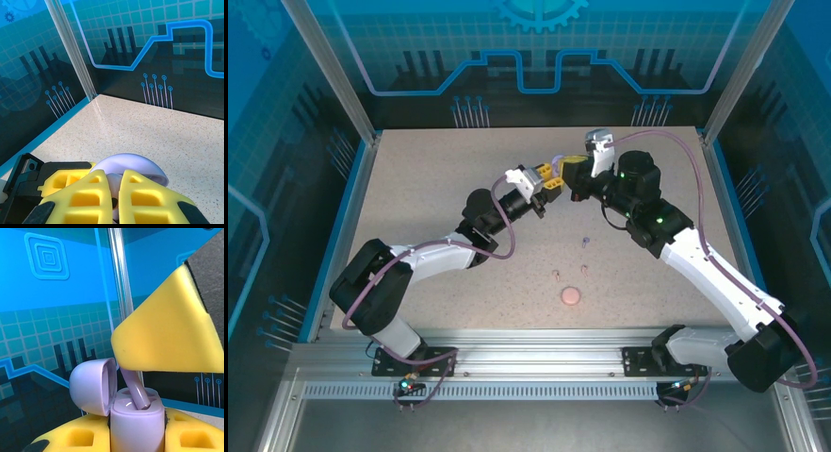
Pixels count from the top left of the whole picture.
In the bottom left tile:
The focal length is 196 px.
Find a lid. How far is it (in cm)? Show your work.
Location: (92, 386)
Opposite edges: (93, 360), (93, 414)
Size in pixels = 414 - 360 = 54 px
True size ~ 2.0 cm
Distance from the camera = focal length * true size / size in pixels = 196 * 2.0 / 54 = 7.3 cm
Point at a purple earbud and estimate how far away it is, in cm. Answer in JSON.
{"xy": [136, 391], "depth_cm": 7.5}
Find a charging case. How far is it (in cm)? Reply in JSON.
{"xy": [136, 431], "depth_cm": 6.7}
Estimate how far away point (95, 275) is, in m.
0.67
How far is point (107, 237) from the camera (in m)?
0.71
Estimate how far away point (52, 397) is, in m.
0.55
